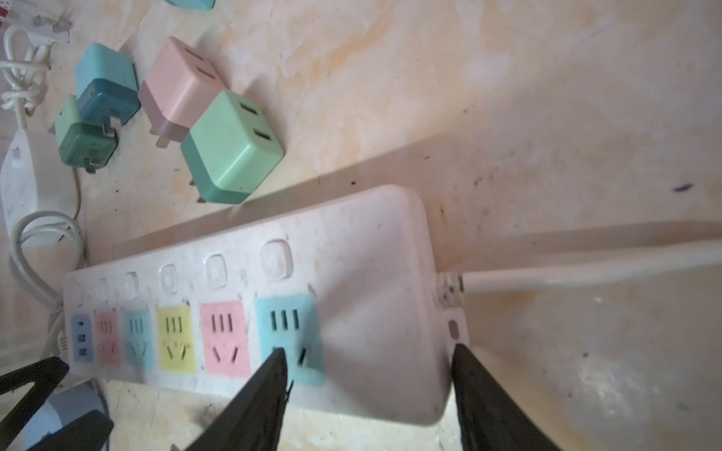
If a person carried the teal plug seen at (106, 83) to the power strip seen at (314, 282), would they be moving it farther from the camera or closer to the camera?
closer
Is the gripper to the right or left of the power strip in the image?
right
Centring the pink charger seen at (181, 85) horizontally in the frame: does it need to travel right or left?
right
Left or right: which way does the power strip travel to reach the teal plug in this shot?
left
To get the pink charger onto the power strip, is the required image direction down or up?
down
